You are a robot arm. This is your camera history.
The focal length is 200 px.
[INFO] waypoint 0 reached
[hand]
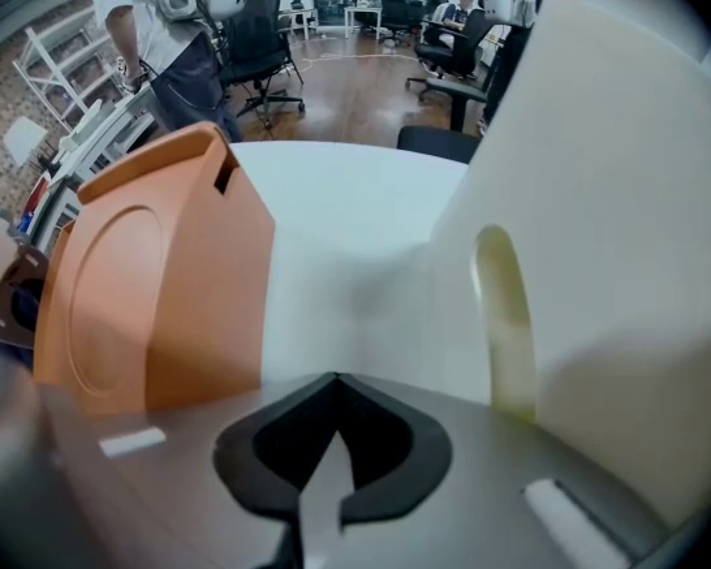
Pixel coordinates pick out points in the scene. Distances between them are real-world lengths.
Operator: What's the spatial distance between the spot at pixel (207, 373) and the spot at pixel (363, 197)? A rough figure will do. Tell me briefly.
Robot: approx 0.15 m
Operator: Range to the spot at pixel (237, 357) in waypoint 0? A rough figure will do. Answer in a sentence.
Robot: The camera is 0.09 m from the spot at pixel (237, 357) in waypoint 0.
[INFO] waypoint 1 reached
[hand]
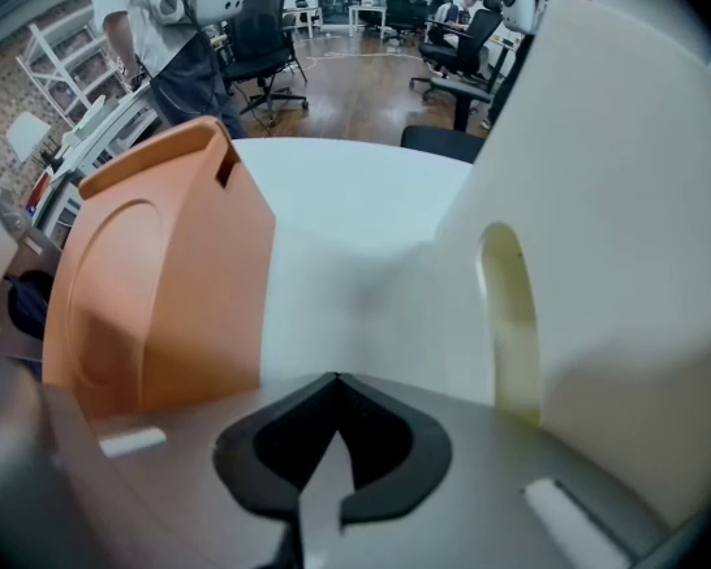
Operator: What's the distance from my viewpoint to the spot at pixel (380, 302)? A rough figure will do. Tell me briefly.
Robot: Approximately 0.13 m.
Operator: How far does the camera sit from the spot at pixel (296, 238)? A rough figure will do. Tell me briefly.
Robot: Approximately 0.14 m.
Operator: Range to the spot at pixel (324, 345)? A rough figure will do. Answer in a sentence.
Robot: The spot at pixel (324, 345) sits about 0.12 m away.
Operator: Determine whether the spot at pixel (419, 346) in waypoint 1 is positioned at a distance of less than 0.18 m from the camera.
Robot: yes
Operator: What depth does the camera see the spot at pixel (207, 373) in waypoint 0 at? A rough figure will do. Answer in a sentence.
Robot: It's 0.07 m away.
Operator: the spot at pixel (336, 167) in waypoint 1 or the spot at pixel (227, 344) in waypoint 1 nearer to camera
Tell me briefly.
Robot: the spot at pixel (227, 344) in waypoint 1
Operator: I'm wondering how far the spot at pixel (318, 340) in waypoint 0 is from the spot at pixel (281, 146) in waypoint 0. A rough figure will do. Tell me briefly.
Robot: 0.19 m
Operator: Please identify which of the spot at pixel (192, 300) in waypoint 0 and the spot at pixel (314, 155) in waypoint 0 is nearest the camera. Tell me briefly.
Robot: Should be the spot at pixel (192, 300) in waypoint 0.
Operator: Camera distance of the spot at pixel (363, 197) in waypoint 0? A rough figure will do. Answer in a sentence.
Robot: It's about 0.15 m away.
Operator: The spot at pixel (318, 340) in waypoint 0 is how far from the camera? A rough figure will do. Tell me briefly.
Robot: Approximately 0.12 m.
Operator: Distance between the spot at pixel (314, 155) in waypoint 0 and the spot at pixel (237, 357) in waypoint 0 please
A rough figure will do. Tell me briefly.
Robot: About 0.18 m, straight-line.
